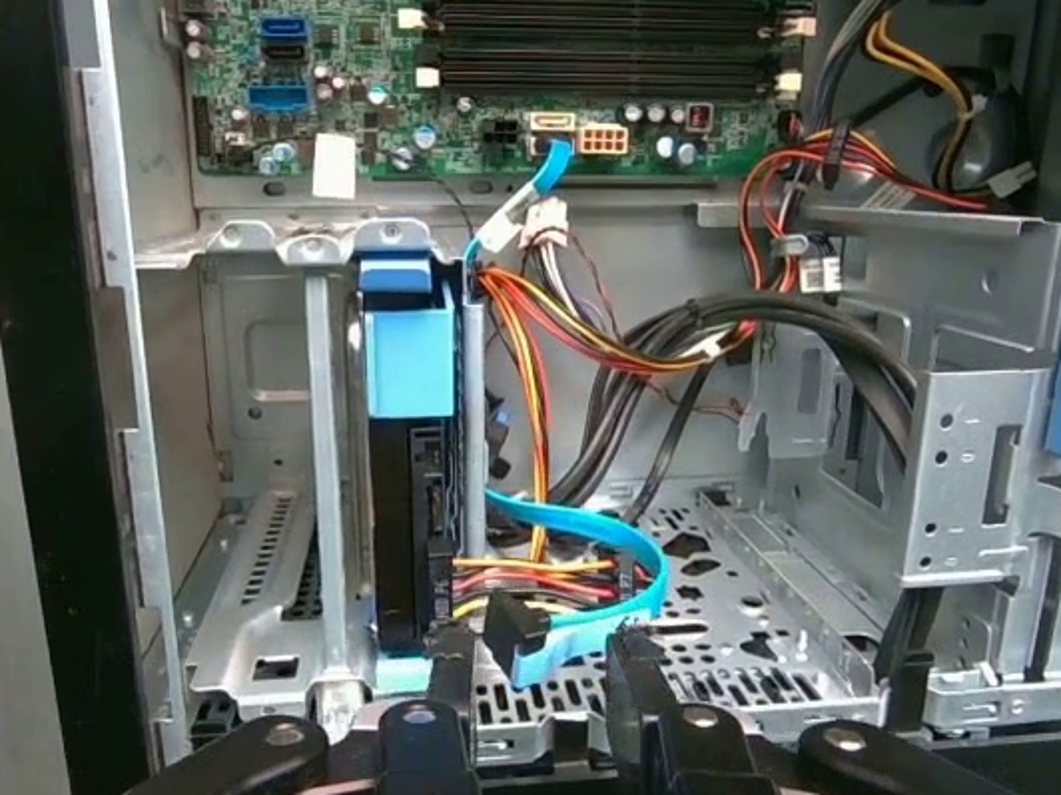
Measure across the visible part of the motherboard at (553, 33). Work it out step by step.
True size ≈ 23.5 cm
Edge pixels: (182, 33), (804, 33)
Size in the image = 804 − 182 = 622 px
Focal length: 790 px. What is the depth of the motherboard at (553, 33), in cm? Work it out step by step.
Depth = focal length × true size / size in the image = 790 × 23.5 / 622 = 29.8 cm
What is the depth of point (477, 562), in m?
0.203
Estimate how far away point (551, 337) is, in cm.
34.8
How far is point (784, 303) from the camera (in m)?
0.278
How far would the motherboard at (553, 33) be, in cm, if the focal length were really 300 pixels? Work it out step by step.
Depth = focal length × true size / size in the image = 300 × 23.5 / 622 = 11.3 cm
